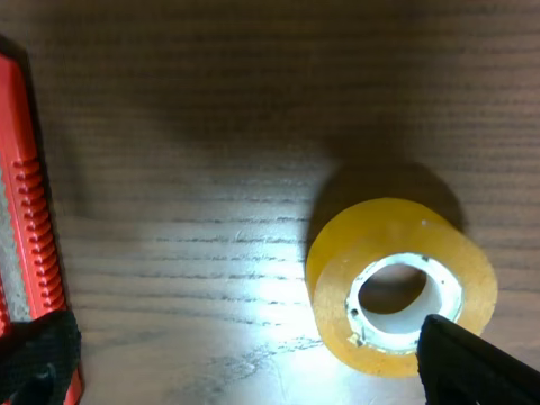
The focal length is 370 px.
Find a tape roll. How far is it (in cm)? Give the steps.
Position in the image: (385, 232)
Edge pixels: (319, 330), (464, 238)
Size in pixels = √((464 - 319)² + (330 - 238)²) = 172 px
Actual size ≈ 5.0 cm
Distance = focal length · actual size / size in pixels = 370 · 5.0 / 172 = 10.8 cm
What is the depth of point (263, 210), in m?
0.120
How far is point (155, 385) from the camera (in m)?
0.147
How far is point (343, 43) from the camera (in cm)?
10.2
